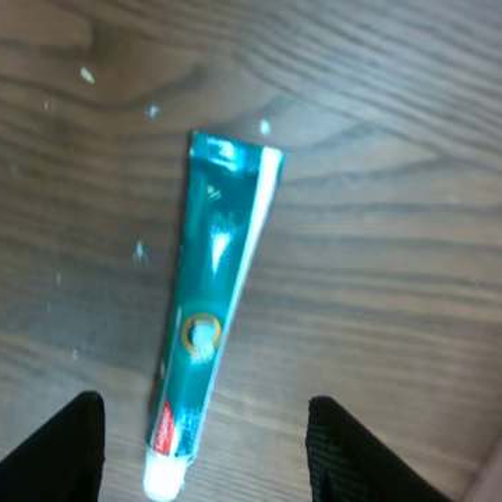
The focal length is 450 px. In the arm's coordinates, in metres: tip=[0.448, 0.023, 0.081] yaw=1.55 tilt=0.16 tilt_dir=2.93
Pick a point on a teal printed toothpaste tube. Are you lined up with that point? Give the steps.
Teal printed toothpaste tube: pixel (233, 166)
Spot straight below the gripper: (200, 278)
Offset right in the picture: about 0.011 m
Offset up in the picture: about 0.042 m
Picture right, in the arm's axes = (cos(yaw), sin(yaw)) = (cos(1.55), sin(1.55)) = (0.021, 1.000)
Picture up, in the arm's axes = (-sin(yaw), cos(yaw)) = (-1.000, 0.021)
Move = offset right * picture right + offset up * picture up = 0.011 * (0.021, 1.000) + 0.042 * (-1.000, 0.021) = (-0.042, 0.012) m
New position = tip + move = (0.448, 0.023) + (-0.042, 0.012) = (0.406, 0.035) m
Distance to move = sqrt((-0.042)^2 + 0.012^2) = 0.044 m
Lined up (within 0.02 m)? 0.044 >= 0.02, so no
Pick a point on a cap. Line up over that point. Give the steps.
Cap: pixel (166, 467)
Spot straight below the gripper: (200, 278)
Offset right in the picture: about -0.015 m
Offset up in the picture: about -0.094 m
Picture right, in the arm's axes = (cos(yaw), sin(yaw)) = (cos(1.55), sin(1.55)) = (0.021, 1.000)
Picture up, in the arm's axes = (-sin(yaw), cos(yaw)) = (-1.000, 0.021)
Move = offset right * picture right + offset up * picture up = -0.015 * (0.021, 1.000) + (-0.094) * (-1.000, 0.021) = (0.094, -0.017) m
New position = tip + move = (0.448, 0.023) + (0.094, -0.017) = (0.542, 0.006) m
Distance to move = sqrt(0.094^2 + (-0.017)^2) = 0.096 m
Already lined up (within 0.02 m)? 0.096 >= 0.02, so no
